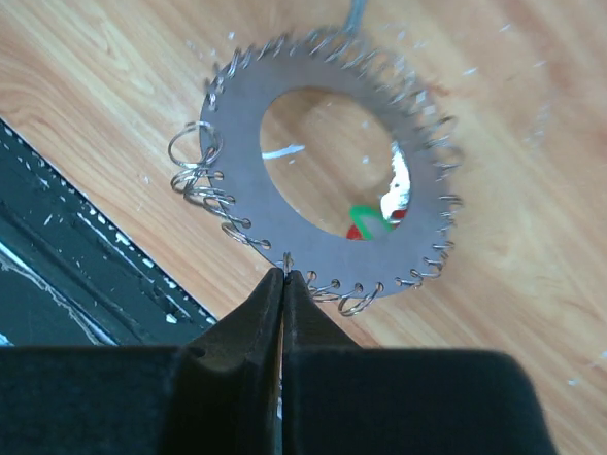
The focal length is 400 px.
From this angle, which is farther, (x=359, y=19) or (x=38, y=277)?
(x=38, y=277)

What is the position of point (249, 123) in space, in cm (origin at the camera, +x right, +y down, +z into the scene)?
(-2.8, -5.5, 21.1)

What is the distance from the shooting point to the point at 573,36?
23.0 centimetres

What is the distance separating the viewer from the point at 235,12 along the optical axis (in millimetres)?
233

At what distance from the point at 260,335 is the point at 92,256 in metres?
0.228

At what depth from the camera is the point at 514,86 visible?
0.237m

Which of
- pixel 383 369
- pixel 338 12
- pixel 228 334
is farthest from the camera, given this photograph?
pixel 338 12

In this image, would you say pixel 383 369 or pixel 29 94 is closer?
pixel 383 369

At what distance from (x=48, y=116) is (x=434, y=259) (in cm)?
25.7

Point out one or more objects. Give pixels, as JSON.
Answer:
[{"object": "keyring", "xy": [234, 158]}]

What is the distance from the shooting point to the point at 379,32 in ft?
0.763

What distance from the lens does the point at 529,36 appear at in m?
0.231

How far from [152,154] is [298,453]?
0.823ft

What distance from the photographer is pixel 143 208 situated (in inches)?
10.25

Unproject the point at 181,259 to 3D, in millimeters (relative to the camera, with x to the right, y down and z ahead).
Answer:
(-81, 22, 267)

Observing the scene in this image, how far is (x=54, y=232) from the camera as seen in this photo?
26.6cm

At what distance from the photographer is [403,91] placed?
0.239 meters

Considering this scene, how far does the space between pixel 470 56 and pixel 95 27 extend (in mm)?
223
